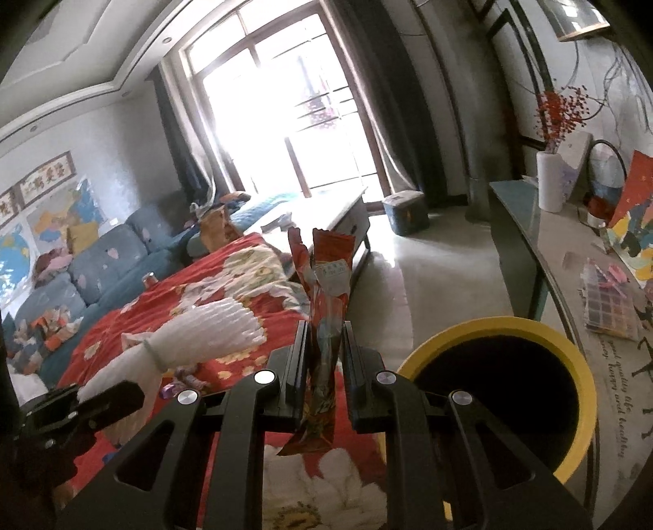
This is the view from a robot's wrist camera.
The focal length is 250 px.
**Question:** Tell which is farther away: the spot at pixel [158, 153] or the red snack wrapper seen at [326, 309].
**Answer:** The spot at pixel [158, 153] is the farther one.

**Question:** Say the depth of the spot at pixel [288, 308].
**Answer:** That's 0.4 m.

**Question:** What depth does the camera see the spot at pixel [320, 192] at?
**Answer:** It's 2.5 m away.

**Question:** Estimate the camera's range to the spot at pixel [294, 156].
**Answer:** About 2.3 m.

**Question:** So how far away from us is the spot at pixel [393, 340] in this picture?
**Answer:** The depth is 1.0 m.

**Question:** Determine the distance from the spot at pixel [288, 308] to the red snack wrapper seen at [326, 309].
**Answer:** About 0.3 m.

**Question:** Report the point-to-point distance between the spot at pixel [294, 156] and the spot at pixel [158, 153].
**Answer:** That's roughly 2.1 m.

